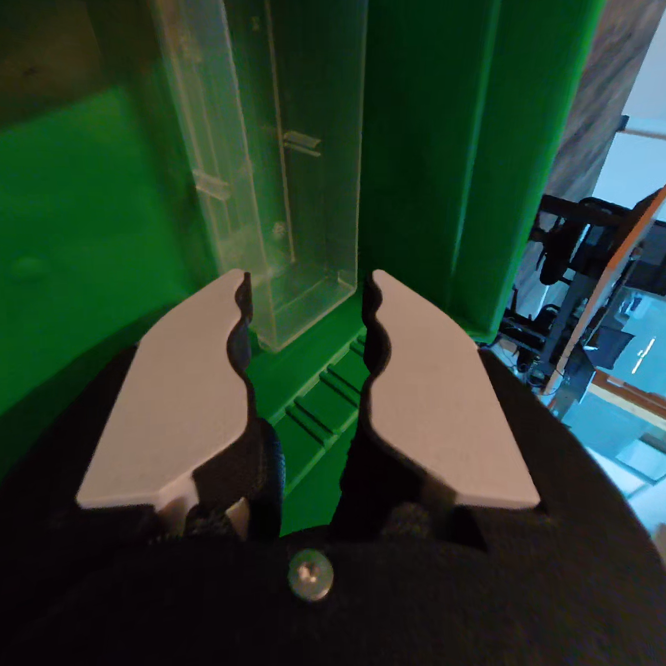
**Measure how far the point at (125, 212) and the point at (19, 171) are from each other. Answer in centimeters. Leave out the unit.**
3.3

**What's the camera depth reading for the point at (502, 296) (centimeters)? Leave out the unit.**
18.4

**does the point at (19, 171) sit further than 4cm away from the lens**
yes

**Order the point at (665, 212) and the point at (125, 212) by distance to the camera: which is closest?**
point at (125, 212)

